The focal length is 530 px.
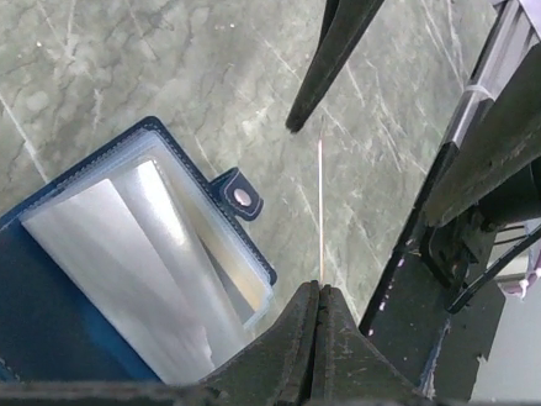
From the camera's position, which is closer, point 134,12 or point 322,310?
point 322,310

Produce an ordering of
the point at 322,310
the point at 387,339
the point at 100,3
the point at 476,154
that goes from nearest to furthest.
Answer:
1. the point at 322,310
2. the point at 476,154
3. the point at 100,3
4. the point at 387,339

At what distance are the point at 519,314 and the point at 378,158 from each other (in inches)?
8.30

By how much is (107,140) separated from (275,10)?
0.479 feet

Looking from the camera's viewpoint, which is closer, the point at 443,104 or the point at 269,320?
the point at 269,320

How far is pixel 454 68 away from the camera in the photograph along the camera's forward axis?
466 millimetres

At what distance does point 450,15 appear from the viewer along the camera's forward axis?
0.482 meters

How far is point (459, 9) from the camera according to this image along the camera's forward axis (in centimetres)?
49.7

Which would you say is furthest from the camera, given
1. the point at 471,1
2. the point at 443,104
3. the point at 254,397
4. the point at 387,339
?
the point at 471,1

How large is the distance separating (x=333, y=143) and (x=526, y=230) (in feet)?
0.773

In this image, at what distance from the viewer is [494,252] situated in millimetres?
443

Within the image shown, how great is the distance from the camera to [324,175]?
1.092ft

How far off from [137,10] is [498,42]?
404mm

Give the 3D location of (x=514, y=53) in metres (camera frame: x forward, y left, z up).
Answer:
(0.557, -0.266, 0.163)

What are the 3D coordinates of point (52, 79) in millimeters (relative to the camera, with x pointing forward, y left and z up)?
(243, 91, 52)

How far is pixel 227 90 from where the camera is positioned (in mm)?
300

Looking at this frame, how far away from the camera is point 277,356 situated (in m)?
0.093

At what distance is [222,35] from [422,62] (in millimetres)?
198

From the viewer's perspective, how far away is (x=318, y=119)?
0.341m

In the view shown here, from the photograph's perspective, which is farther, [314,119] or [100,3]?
[314,119]

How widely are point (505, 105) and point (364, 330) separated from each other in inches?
7.75

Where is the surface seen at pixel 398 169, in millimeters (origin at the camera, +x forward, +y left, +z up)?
(382, -94, 24)

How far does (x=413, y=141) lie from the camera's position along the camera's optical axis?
40.2cm
